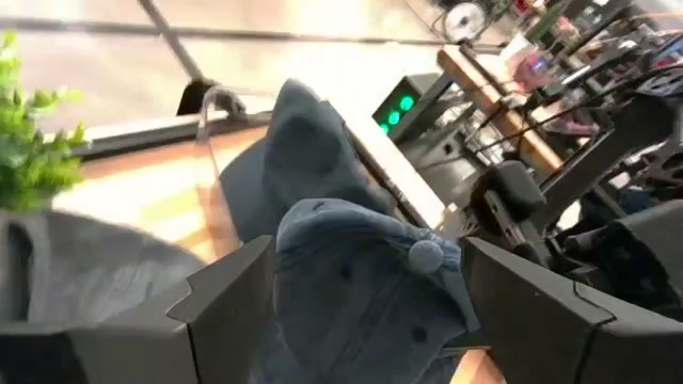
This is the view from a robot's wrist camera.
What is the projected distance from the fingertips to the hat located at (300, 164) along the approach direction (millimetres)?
258 millimetres.

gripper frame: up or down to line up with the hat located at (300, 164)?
Down.

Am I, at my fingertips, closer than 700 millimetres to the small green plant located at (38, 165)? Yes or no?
Yes.

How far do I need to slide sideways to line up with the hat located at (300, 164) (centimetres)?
Left: 5.7 centimetres.

